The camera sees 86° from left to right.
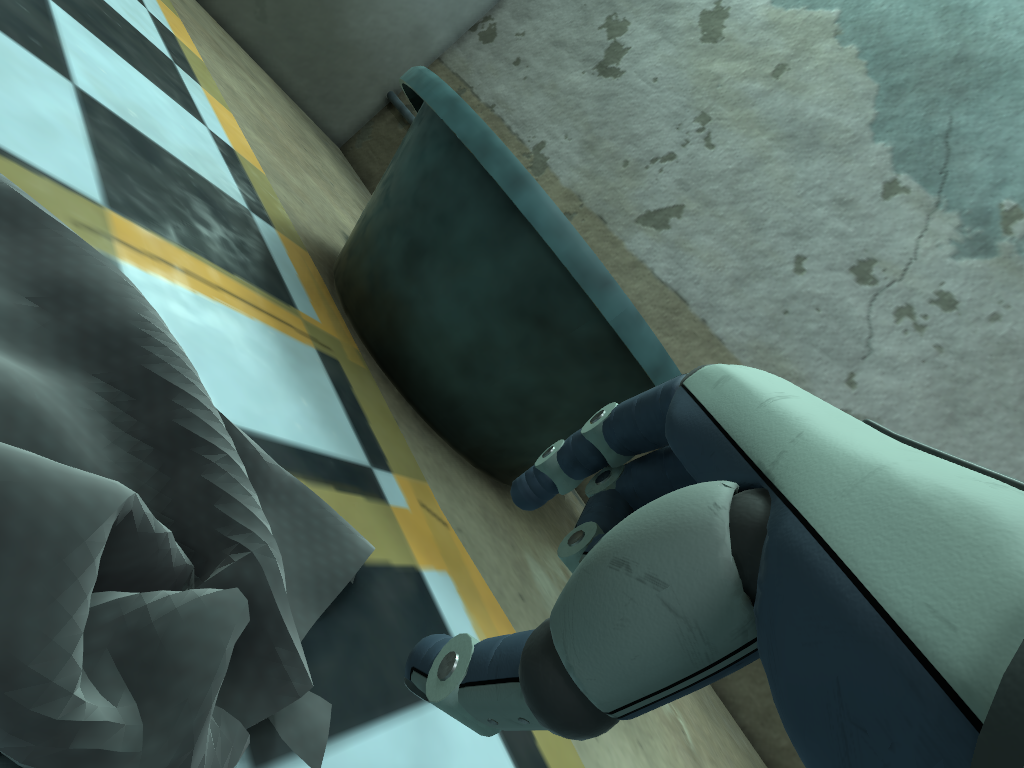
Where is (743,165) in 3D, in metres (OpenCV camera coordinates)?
(0.449, -0.423, 1.061)

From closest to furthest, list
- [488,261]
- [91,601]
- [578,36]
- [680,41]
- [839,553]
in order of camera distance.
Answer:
[839,553] < [91,601] < [488,261] < [680,41] < [578,36]

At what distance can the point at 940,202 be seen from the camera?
2.974 feet

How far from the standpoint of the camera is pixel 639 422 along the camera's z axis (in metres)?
0.133

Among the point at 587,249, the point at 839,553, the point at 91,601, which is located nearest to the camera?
the point at 839,553

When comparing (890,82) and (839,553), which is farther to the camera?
(890,82)

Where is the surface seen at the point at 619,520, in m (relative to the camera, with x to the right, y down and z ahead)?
(0.027, 0.034, 0.138)

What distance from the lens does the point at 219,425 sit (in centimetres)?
20.5

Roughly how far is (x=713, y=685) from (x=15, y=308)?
0.927 m

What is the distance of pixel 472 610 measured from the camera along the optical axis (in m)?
0.348

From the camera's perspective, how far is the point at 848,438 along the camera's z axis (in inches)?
2.95

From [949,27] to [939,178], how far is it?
31.6 cm

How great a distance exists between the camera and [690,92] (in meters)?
1.157

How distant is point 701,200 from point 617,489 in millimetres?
1062

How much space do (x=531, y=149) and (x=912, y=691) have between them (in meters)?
1.355

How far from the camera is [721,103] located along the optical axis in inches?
44.10

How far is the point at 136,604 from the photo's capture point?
14.7cm

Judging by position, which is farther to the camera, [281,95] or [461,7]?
[461,7]

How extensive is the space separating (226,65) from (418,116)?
618 millimetres

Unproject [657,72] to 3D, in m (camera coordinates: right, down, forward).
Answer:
(0.320, -0.686, 1.205)

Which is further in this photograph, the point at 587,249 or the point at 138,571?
the point at 587,249

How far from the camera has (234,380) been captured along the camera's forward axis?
0.297 meters

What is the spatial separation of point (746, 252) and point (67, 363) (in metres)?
1.029
